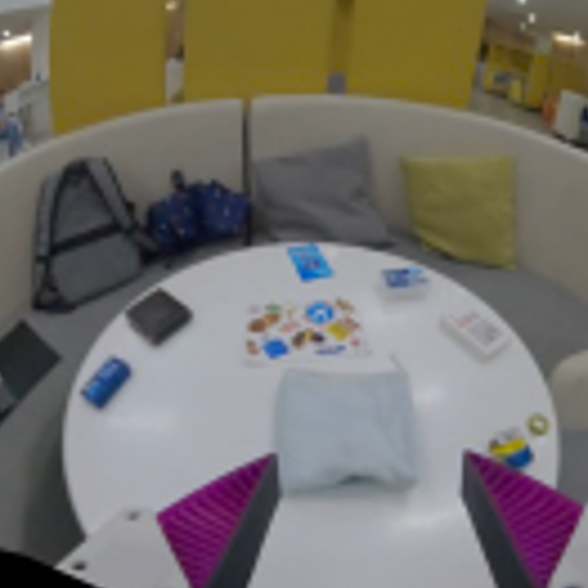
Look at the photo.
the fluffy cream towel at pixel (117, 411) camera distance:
No fluffy cream towel in this image
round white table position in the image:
(186, 406)
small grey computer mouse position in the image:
Not in frame
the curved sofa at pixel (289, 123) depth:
53 in
